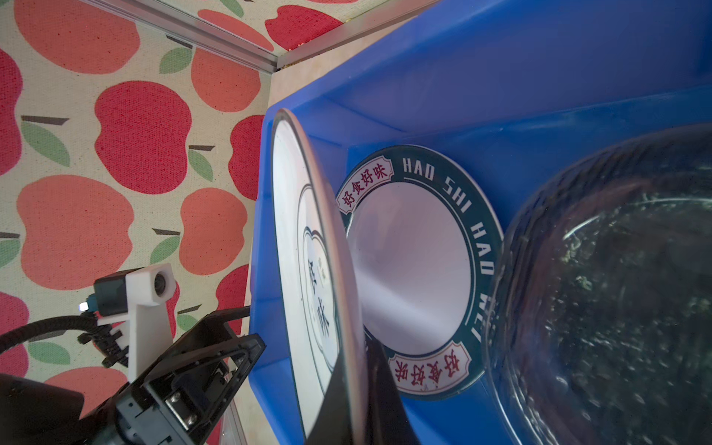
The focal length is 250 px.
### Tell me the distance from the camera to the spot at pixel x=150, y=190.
475 mm

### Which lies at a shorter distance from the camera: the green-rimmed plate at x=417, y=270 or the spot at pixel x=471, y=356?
the spot at pixel x=471, y=356

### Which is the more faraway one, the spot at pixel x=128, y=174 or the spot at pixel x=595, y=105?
the spot at pixel x=128, y=174

